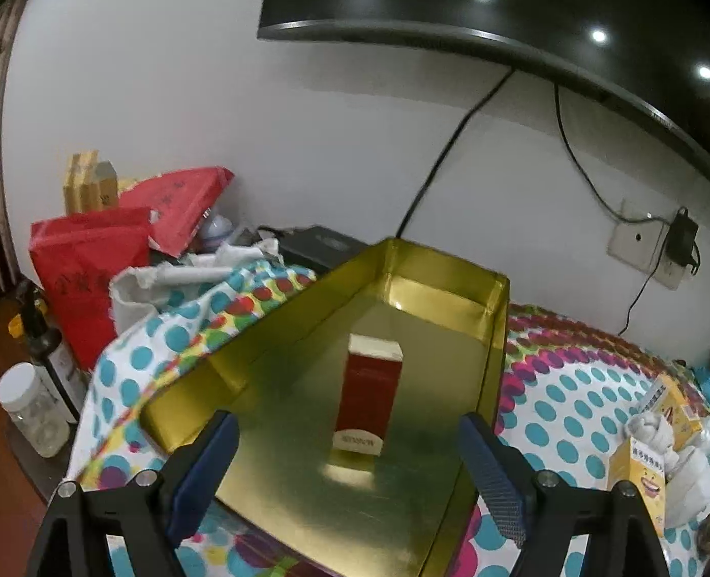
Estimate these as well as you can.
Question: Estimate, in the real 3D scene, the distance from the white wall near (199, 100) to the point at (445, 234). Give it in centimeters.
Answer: 47.5

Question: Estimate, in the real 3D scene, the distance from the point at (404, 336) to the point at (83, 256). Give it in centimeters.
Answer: 34.5

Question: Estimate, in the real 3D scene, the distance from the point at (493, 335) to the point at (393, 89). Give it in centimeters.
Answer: 33.3

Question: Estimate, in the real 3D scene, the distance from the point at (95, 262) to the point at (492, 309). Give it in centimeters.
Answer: 44.3

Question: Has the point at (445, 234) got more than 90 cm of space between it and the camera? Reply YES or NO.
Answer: NO

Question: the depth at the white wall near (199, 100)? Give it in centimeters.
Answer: 43.2

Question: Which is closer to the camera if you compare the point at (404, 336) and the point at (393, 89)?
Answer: point at (404, 336)

